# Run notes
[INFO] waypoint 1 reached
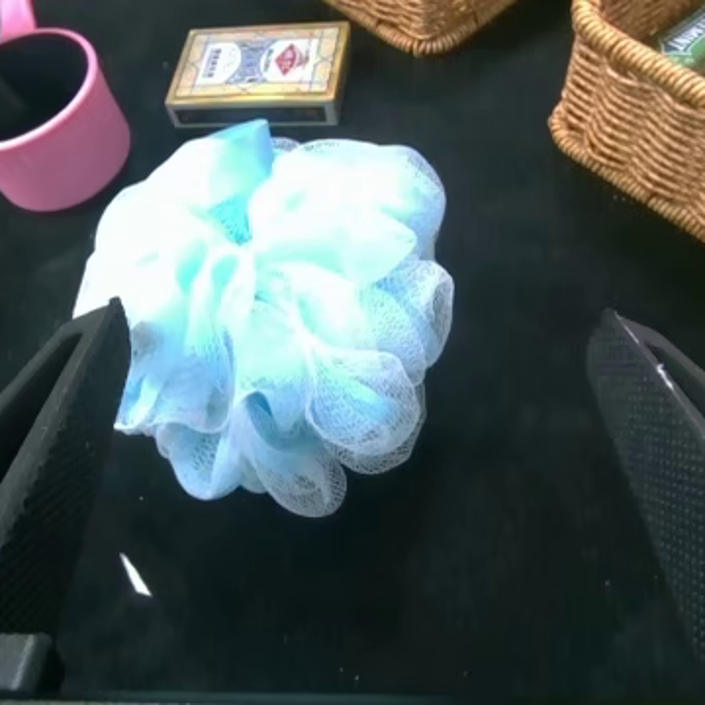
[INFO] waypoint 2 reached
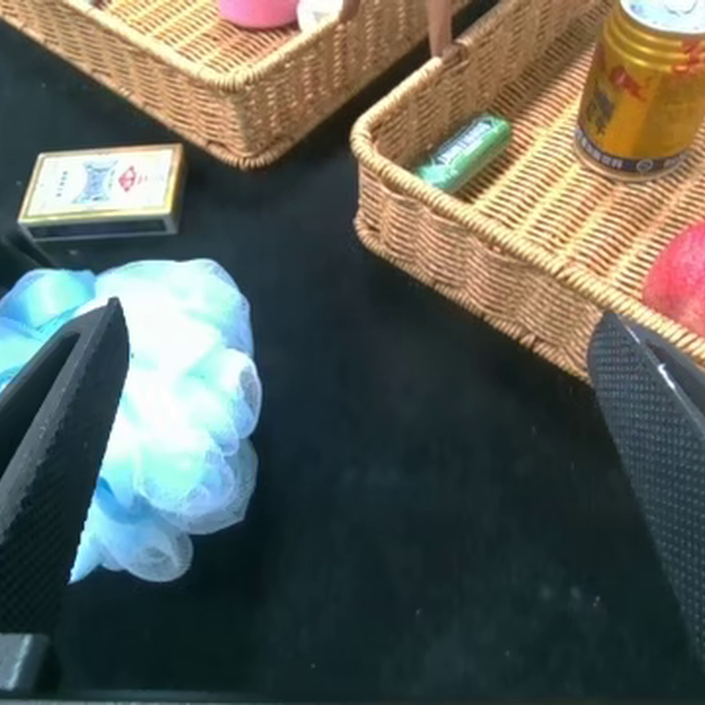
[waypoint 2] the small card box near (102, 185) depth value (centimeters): 39.5
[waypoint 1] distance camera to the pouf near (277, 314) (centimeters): 18.4
